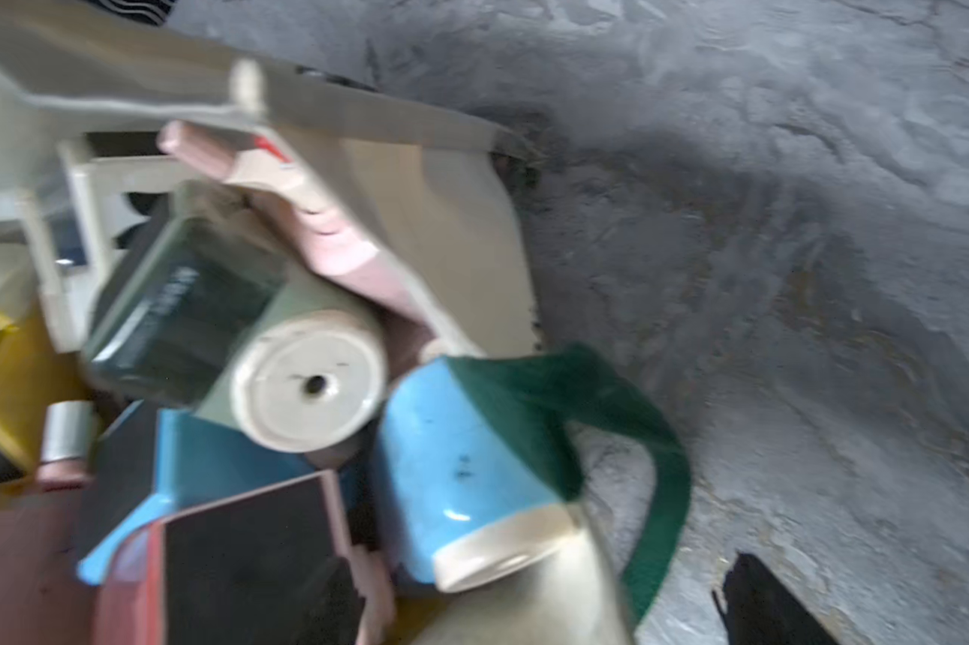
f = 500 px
[request] Lateral offset, tool tip to the light-blue sharpener near (462, 484)?
(1) left by 0.030 m
(2) right by 0.030 m
[reply] (1)
[request] From the wrist camera view, is the pink sharpener near (237, 562) on the gripper's left side?
(1) No
(2) Yes
[reply] (2)
[request] Along the approach vector, what's the offset from the TCP to the pink sharpener near (237, 562)?
(1) 0.042 m
(2) 0.077 m
[reply] (1)
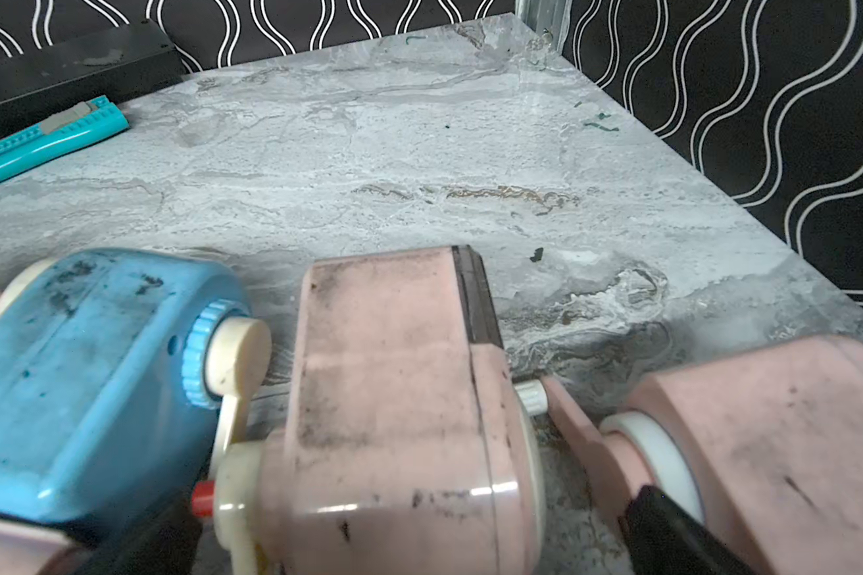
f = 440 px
[request] Lateral offset, tool tip to the pink sharpener near (391, 389)?
[reply] Left by 0.008 m
[request] Along the approach vector, what's the offset from the TCP to the pink sharpener near (391, 389)?
(1) 0.010 m
(2) 0.022 m
[reply] (2)
